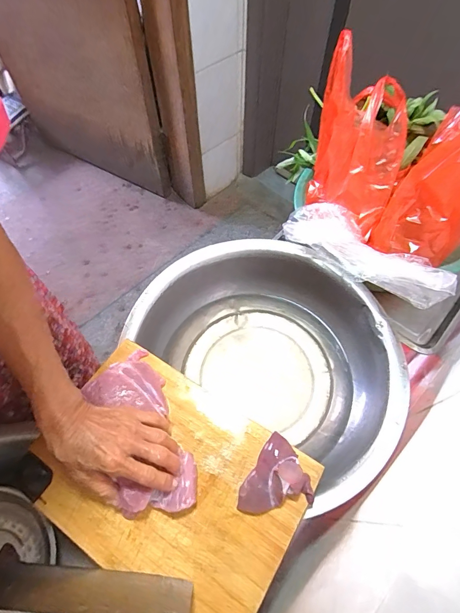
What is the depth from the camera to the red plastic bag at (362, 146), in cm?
59.4
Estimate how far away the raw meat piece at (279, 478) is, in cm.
41.5
